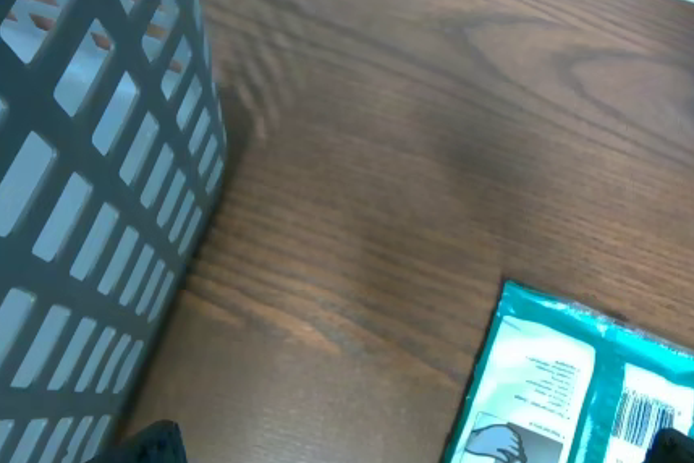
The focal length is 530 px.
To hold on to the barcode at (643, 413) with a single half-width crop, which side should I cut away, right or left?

left

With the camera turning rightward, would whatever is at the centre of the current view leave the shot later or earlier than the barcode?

earlier

